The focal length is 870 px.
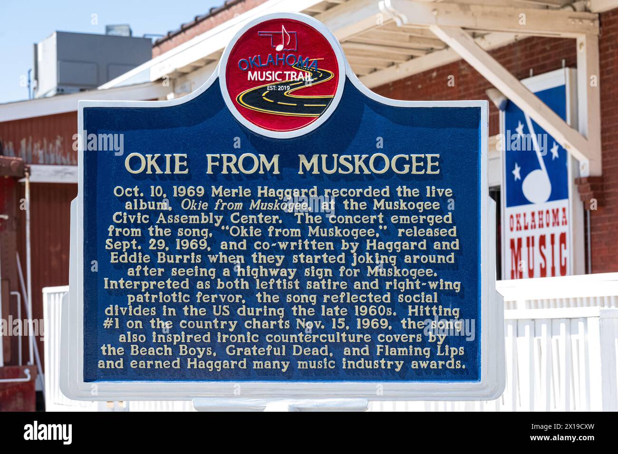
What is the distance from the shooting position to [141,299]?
13.8 feet

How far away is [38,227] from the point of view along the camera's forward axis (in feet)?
44.8

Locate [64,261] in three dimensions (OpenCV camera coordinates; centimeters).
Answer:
(-387, 55, 1384)

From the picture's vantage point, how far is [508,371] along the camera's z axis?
17.8 ft

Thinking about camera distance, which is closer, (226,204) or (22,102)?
(226,204)

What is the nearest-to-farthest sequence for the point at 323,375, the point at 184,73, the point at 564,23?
the point at 323,375
the point at 564,23
the point at 184,73

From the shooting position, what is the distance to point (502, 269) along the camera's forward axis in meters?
10.9

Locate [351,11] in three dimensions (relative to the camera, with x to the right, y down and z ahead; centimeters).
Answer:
(46, -235, 949)

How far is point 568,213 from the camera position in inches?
380

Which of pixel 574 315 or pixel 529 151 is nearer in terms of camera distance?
pixel 574 315

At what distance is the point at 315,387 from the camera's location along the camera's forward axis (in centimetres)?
416

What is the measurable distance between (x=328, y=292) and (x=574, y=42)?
6.69 metres

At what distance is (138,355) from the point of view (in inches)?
166

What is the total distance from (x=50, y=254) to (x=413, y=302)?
34.7 feet

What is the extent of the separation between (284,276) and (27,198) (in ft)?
28.7

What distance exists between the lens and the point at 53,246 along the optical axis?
1377cm

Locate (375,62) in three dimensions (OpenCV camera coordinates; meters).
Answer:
(0.93, -2.31, 12.27)

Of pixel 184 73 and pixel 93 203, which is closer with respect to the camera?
pixel 93 203

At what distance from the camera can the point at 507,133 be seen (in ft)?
34.7

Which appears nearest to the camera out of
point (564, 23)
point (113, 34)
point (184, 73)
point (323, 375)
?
point (323, 375)

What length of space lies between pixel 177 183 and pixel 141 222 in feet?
0.84

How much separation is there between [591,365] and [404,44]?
7265mm
